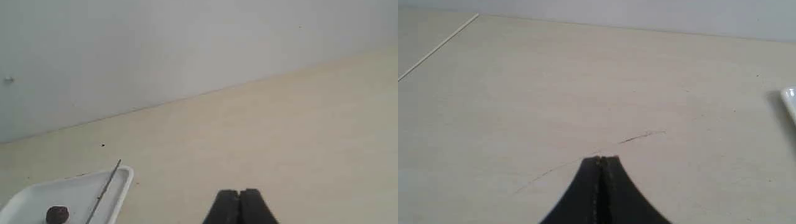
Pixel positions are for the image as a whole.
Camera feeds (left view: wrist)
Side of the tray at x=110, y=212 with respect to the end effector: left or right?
left
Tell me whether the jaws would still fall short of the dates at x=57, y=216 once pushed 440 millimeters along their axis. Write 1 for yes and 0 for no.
0
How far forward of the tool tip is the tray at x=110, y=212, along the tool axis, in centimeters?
28.1
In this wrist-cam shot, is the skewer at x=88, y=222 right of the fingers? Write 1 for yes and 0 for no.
0
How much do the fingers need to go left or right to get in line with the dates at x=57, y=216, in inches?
8.4 left
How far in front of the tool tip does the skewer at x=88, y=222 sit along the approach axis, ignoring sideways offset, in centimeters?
27.2
